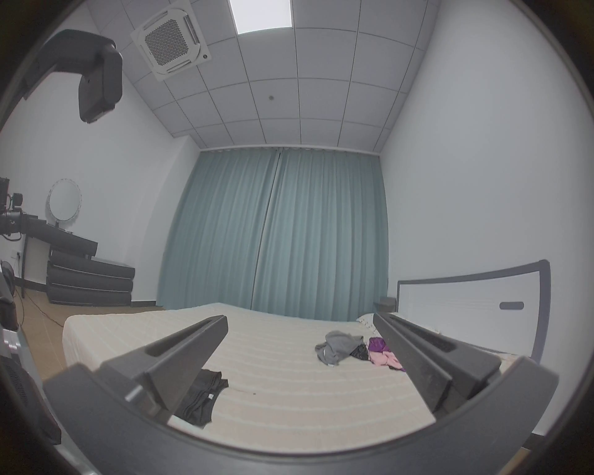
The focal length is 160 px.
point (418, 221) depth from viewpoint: 4.4 feet
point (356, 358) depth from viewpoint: 2.2 feet
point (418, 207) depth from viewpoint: 4.4 feet
